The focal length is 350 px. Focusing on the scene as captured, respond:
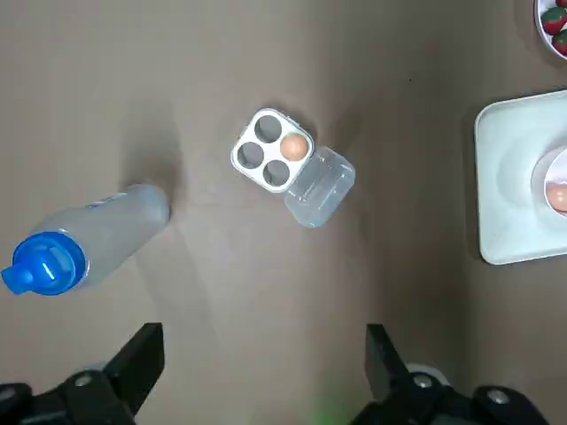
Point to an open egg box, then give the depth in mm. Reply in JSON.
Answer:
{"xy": [272, 161], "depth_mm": 524}

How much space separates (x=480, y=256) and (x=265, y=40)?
499 mm

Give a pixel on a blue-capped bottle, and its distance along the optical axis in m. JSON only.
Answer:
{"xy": [89, 243], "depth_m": 0.350}

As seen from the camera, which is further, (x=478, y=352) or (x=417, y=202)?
(x=478, y=352)

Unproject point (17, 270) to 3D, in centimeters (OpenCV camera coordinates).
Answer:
(-24.7, 4.9, 31.4)

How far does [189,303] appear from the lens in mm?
605

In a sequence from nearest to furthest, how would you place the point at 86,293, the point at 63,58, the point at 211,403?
1. the point at 63,58
2. the point at 86,293
3. the point at 211,403

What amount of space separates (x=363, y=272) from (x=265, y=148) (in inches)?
10.63

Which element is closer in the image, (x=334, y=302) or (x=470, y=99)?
(x=470, y=99)

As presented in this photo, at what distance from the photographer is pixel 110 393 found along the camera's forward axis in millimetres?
89

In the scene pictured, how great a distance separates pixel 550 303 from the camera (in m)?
0.61

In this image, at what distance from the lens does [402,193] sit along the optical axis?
0.56 meters

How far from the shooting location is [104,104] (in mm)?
525

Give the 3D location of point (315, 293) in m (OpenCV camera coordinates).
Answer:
(0.054, 0.133, 0.602)

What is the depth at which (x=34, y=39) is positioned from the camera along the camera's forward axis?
0.50 m

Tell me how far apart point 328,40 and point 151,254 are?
0.44m

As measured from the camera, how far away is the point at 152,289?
59.8 centimetres

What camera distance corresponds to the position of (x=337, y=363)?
25.01 inches

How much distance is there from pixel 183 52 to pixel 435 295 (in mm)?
574
